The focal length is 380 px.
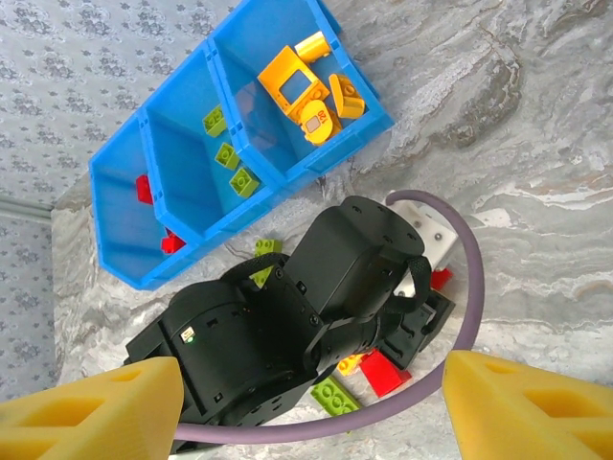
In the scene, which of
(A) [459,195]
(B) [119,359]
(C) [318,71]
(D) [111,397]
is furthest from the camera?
(B) [119,359]

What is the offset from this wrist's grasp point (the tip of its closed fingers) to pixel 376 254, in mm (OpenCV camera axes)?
(36, -23, 106)

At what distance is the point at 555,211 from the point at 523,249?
0.045 metres

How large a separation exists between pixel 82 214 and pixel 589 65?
92.7 centimetres

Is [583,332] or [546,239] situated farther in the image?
[546,239]

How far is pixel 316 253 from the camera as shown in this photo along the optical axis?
209 mm

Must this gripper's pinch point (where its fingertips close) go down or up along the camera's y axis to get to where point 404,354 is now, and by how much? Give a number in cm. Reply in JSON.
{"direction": "down", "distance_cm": 7.0}

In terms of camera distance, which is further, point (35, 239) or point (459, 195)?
point (35, 239)

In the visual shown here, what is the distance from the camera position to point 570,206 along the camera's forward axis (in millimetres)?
342

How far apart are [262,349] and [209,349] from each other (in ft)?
0.090

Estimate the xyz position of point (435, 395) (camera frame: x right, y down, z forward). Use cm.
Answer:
(12.9, 16.7, 37.6)

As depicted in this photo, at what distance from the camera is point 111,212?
0.617 m

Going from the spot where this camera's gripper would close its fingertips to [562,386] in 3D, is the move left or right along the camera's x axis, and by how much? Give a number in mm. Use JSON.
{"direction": "right", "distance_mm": 48}

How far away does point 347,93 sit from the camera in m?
0.467

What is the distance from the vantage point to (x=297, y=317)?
0.717 feet

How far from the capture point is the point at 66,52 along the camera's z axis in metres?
0.638

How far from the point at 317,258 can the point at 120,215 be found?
530 mm

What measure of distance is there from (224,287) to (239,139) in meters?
0.262

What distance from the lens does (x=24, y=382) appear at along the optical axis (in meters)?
0.771

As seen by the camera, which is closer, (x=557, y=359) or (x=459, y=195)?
(x=557, y=359)

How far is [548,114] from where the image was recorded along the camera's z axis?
36.6 centimetres

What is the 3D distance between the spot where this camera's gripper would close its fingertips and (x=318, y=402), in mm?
387

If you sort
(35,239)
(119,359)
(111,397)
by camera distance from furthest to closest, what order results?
(35,239) > (119,359) > (111,397)

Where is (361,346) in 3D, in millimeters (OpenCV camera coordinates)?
(39, 84, 269)

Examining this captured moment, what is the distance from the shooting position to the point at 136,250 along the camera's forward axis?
2.030ft

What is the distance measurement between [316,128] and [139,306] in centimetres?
45.0

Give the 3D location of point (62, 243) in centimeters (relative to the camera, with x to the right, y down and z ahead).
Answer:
(-57.5, 3.1, 86.9)
